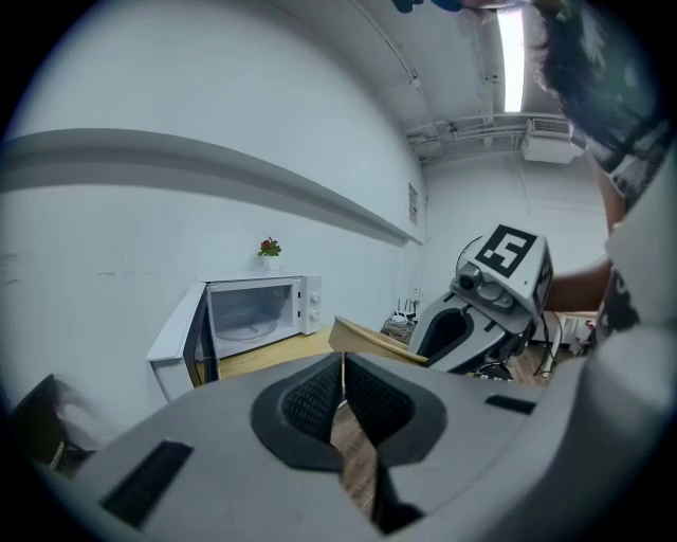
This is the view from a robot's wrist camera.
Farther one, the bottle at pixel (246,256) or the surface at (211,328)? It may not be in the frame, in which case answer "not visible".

not visible

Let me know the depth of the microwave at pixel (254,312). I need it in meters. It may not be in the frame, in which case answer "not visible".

0.70m.

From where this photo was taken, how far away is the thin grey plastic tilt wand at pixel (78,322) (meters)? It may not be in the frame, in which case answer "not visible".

not visible

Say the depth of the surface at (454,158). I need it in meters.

2.28m.

